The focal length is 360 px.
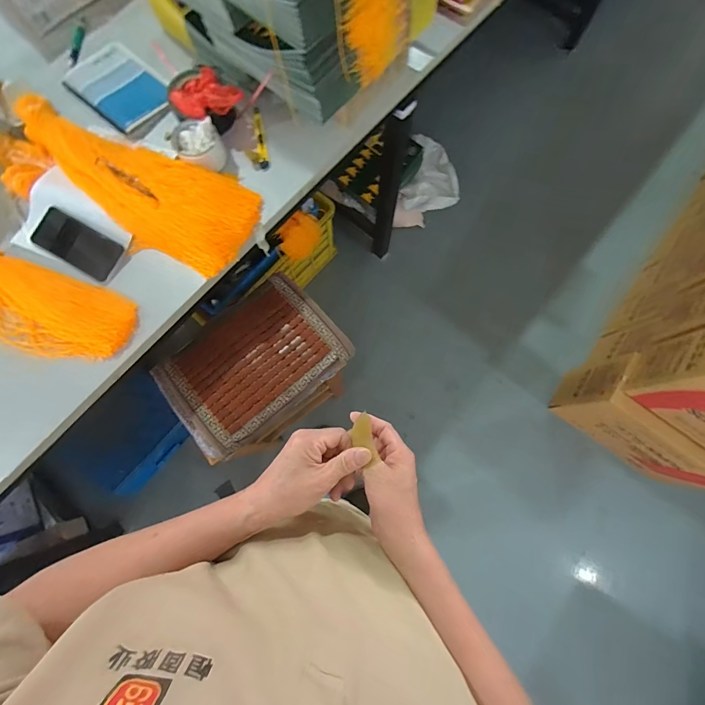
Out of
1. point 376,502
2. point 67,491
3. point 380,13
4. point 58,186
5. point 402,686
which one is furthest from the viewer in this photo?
point 67,491

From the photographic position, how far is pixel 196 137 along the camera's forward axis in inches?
24.84

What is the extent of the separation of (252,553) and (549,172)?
2052mm

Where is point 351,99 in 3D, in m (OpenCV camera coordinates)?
(-0.001, -0.462, 0.657)

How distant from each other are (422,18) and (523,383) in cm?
114.6

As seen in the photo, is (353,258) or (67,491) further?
(353,258)

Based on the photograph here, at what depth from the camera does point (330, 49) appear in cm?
55.5

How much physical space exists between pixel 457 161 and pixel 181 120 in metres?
1.66

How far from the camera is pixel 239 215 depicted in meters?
0.63

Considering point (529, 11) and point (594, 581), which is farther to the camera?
point (529, 11)

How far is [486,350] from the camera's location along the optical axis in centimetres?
136.1

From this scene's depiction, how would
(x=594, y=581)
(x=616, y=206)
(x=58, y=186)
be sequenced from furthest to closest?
1. (x=616, y=206)
2. (x=594, y=581)
3. (x=58, y=186)

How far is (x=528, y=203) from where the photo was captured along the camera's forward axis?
183.1 centimetres

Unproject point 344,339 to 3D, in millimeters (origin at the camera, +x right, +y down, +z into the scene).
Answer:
(-16, -27, 755)

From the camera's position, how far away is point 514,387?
1.37 m

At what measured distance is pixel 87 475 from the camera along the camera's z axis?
1.12 meters

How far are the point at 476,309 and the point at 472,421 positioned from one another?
0.42m

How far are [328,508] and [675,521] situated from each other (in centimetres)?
146.6

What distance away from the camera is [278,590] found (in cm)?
27.7

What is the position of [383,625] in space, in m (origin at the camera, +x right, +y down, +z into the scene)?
(0.025, 0.223, 0.294)

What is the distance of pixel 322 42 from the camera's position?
0.54 metres

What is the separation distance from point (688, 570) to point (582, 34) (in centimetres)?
208.9

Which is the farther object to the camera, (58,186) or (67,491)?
(67,491)
